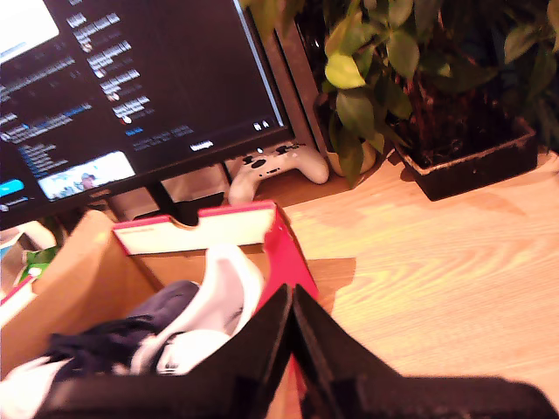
> Tell me the distance from the camera to the spot at (445, 311). Report lengths in millimeters. A rough figure will do.
323 mm
> How far would I have to move to get from the spot at (77, 296) to the spot at (418, 271) in a straight line, in millimeters? A rough figure will do.
313 mm
> Could you work out the distance between the spot at (445, 311) and the spot at (256, 129), in millimeters? A rough figure will do.
280 mm
> For this photo, is the spot at (77, 296) or the spot at (361, 394) closer to the camera?
The spot at (361, 394)
> Compute the norm of the vector from the spot at (398, 370) to the spot at (400, 27). Report lengths in millimeters. A rough figure will do.
297 mm
> distance camera the spot at (256, 129)
Report lengths in millimeters. A rough figure will do.
466 mm
> closer to camera: the spot at (400, 27) or the spot at (398, 370)?
The spot at (398, 370)
